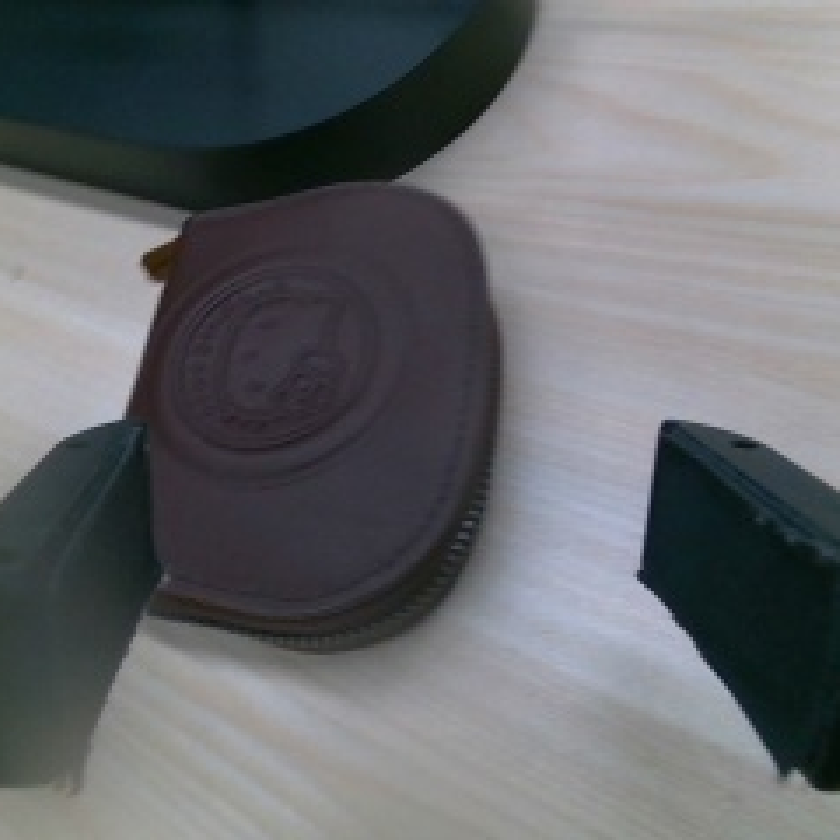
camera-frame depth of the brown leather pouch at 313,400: 161 mm
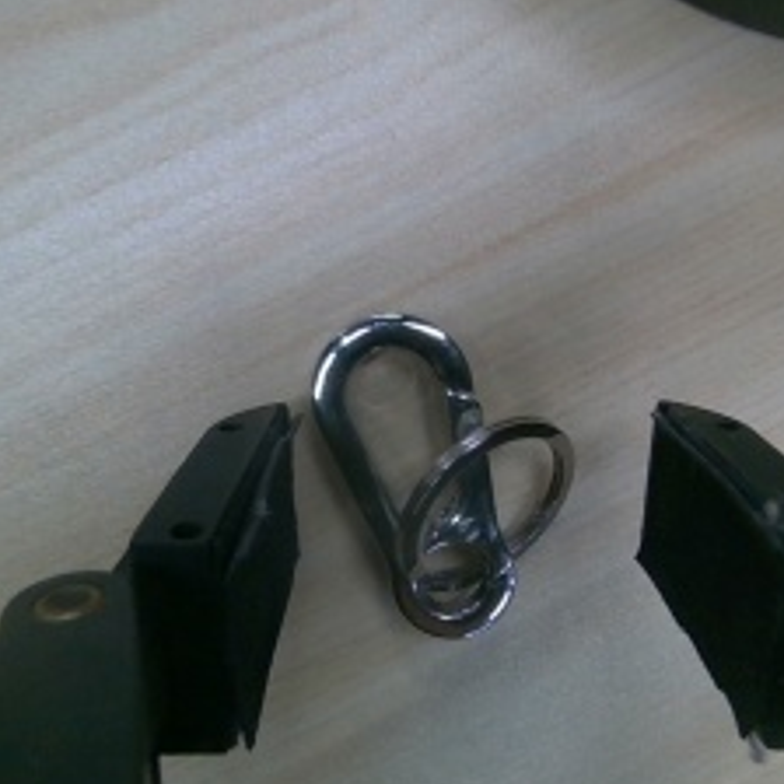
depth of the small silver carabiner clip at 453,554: 116 mm
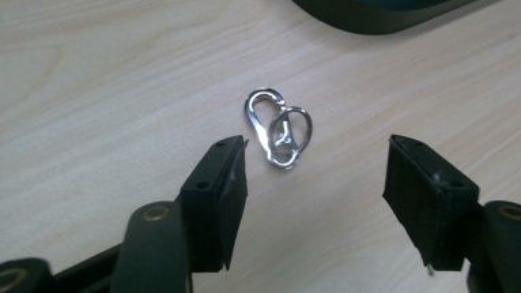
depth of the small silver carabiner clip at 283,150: 170 mm
